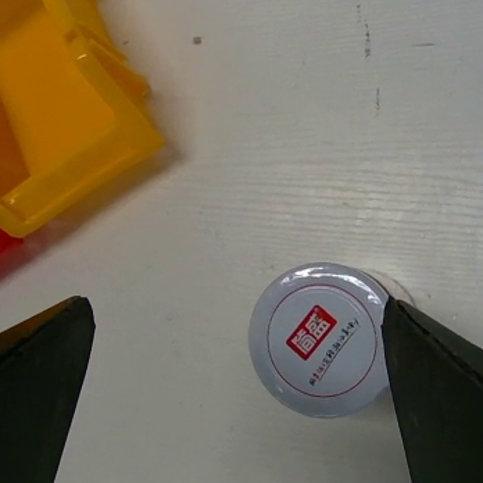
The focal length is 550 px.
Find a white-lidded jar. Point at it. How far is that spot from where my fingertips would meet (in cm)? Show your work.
Where the fingertips would meet: at (236, 310), depth ≈ 14.9 cm
White-lidded jar: at (317, 321), depth ≈ 21.5 cm
Ahead = object depth - fingertip depth = 21.5 - 14.9 = 6.6 cm
Right of the fingertips ≈ 2.9 cm
Down from the fingertips ≈ 1.2 cm
Straight-line distance = √(ahead² + right² + down²) = √(6.6² + 2.9² + 1.2²) = 7.3 cm
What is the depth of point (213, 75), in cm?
34.8
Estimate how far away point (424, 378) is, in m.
0.115
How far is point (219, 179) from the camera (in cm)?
34.1
